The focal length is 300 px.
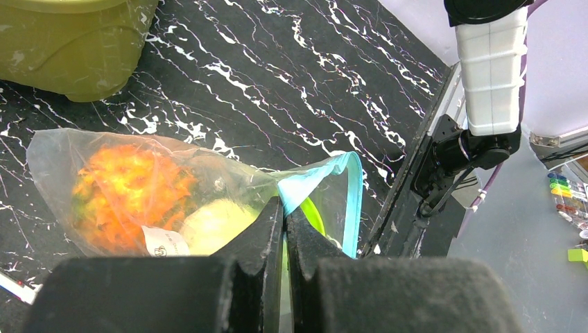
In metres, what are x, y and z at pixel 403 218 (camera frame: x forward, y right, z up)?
(0.465, 0.179, -0.076)

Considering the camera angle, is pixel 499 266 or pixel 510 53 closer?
pixel 510 53

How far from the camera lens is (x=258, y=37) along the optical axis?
46.4cm

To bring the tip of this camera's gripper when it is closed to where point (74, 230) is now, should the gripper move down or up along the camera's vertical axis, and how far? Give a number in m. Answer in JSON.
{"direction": "down", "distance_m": 0.040}

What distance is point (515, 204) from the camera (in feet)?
1.93

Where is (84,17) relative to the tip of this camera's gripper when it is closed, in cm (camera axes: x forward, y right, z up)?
(6.7, -14.7, 13.0)

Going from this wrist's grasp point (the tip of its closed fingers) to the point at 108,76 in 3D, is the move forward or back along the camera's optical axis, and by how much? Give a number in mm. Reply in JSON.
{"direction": "forward", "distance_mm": 151}

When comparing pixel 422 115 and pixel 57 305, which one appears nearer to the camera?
pixel 57 305

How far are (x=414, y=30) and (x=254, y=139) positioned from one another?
1.564 ft

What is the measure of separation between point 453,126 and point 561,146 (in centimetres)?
30.1

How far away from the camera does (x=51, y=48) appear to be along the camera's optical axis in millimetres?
236

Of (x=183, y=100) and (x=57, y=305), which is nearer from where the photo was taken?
(x=57, y=305)

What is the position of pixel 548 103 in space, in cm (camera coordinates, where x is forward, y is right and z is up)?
(64.8, 57.0, 14.4)

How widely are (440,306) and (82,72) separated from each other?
1.103ft

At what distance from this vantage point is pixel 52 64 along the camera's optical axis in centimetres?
25.4

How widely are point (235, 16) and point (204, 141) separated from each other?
0.22 metres

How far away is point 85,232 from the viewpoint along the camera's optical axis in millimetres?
277

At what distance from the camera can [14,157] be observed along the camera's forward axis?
292mm

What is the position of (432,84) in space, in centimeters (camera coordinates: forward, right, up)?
(60.6, 29.2, 17.2)

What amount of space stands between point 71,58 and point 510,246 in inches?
27.57

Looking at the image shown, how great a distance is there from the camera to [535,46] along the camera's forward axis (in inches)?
23.00

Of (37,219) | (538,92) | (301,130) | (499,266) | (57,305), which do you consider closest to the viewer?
(57,305)

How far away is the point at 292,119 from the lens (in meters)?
0.44

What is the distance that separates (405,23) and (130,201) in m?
0.64

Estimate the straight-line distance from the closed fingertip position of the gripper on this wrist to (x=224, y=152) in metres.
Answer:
0.25

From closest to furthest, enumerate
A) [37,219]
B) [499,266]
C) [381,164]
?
[37,219]
[381,164]
[499,266]

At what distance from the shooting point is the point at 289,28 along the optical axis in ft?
1.63
